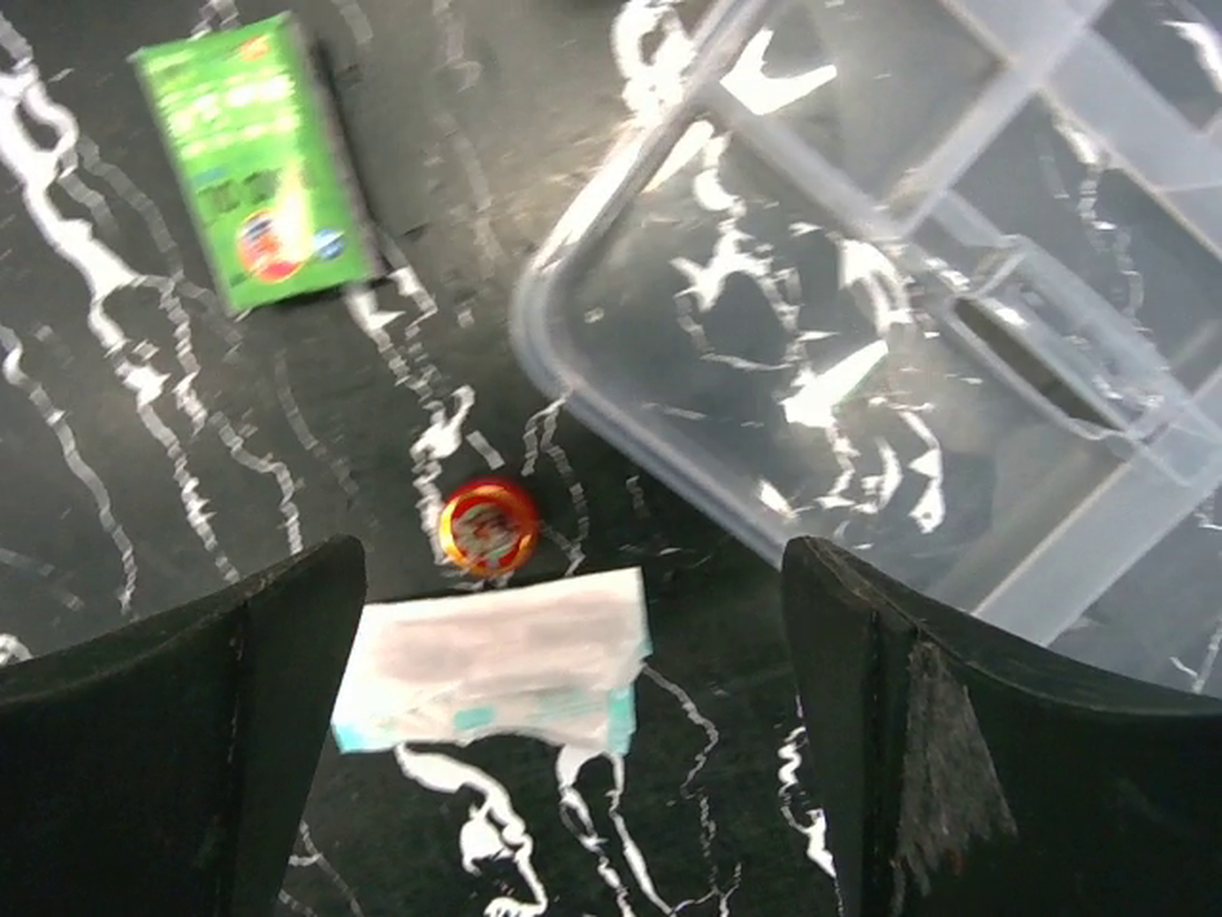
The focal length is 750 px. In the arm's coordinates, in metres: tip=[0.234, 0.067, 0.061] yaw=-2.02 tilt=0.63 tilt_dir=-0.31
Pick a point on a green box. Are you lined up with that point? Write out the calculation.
Green box: at (243, 113)
Spot straight below the gripper: (596, 479)
Error right in the picture ≈ -0.075 m
Error up in the picture ≈ 0.086 m
Picture right, in the arm's axes = (cos(yaw), sin(yaw)) = (cos(-2.02), sin(-2.02)) = (-0.434, -0.901)
Picture up, in the arm's axes = (-sin(yaw), cos(yaw)) = (0.901, -0.434)
Move = error right × picture right + error up × picture up = -0.075 × (-0.434, -0.901) + 0.086 × (0.901, -0.434) = (0.110, 0.030) m
New position = tip + move = (0.234, 0.067) + (0.110, 0.030) = (0.344, 0.097) m
Distance to move = √(0.110² + 0.030²) = 0.114 m
Lined up (within 0.02 m)? 0.114 ≥ 0.02, so no
